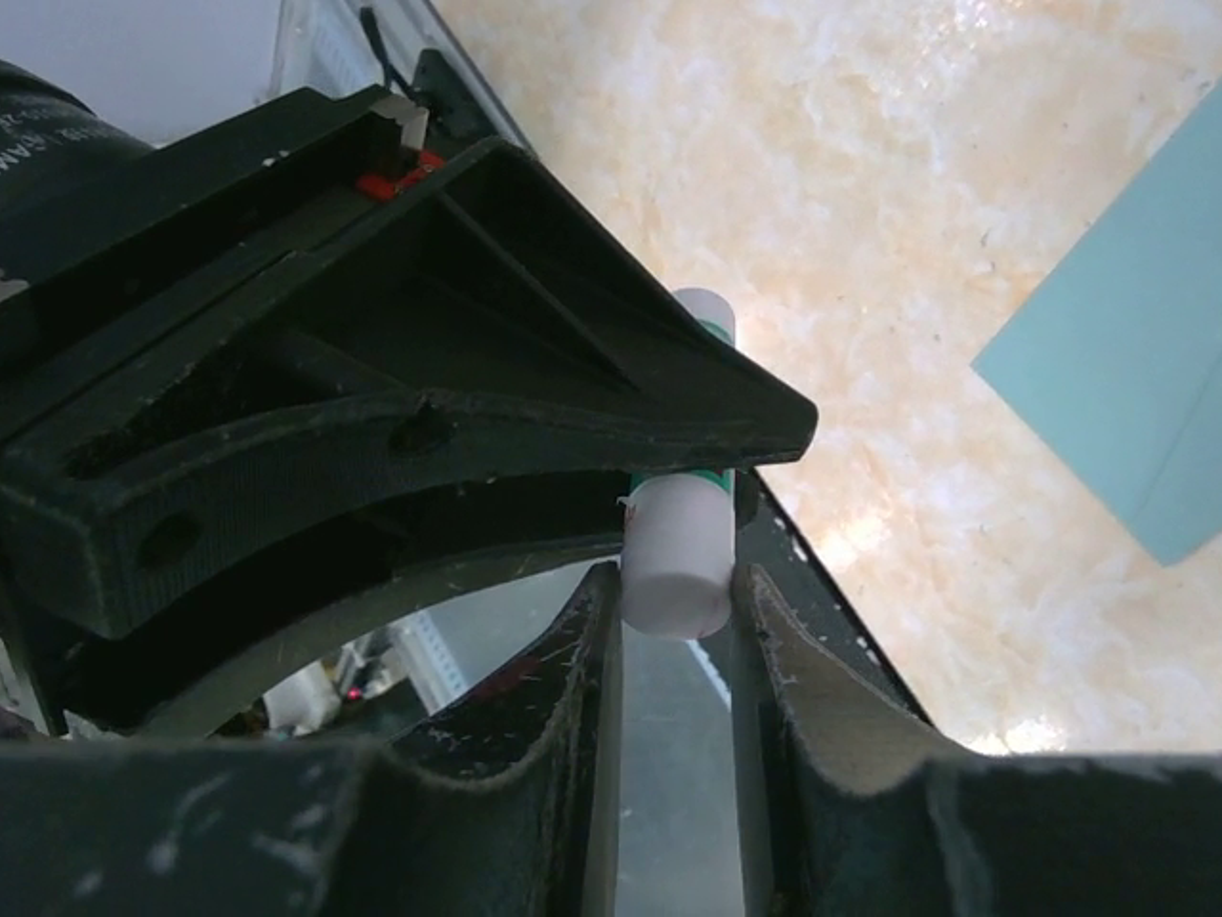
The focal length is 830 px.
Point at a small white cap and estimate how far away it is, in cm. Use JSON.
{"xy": [680, 507], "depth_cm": 14.3}
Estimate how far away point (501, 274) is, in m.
0.137
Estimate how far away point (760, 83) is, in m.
0.387
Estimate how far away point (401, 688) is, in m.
0.933
